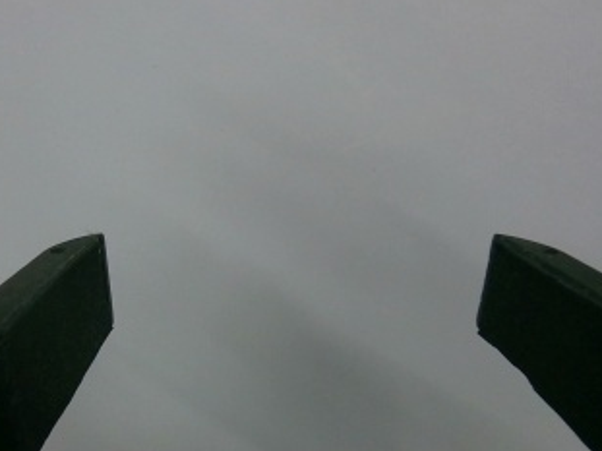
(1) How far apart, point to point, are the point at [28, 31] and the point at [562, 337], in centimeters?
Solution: About 22.7 centimeters apart.
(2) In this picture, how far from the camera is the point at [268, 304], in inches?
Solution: Depth: 5.6 inches.
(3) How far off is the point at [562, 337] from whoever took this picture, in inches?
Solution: Roughly 3.0 inches from the viewpoint.
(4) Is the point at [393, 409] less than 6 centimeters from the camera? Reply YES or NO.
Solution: NO
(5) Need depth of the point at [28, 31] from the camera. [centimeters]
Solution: Roughly 18.1 centimeters.
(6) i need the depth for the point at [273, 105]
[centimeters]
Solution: Roughly 18.5 centimeters.
